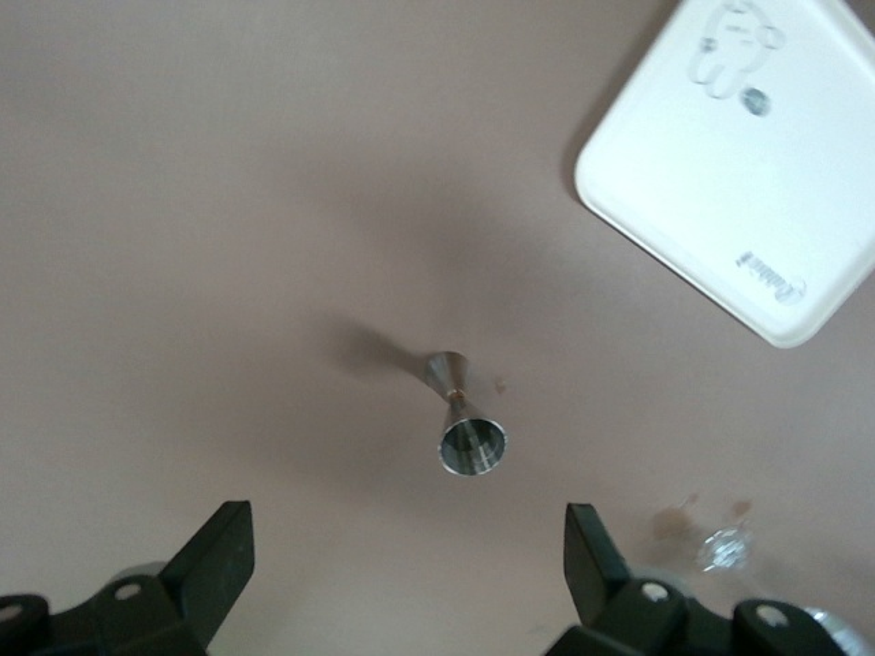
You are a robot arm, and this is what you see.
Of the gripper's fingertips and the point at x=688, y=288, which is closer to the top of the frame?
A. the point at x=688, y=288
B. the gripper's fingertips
A
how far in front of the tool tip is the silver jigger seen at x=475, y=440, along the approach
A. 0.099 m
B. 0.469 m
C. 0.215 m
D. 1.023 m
C
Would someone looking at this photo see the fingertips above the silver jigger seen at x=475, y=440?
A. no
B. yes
A
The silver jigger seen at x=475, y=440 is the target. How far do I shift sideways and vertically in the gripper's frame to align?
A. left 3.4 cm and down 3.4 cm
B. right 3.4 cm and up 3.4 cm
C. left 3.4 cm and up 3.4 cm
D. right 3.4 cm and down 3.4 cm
D
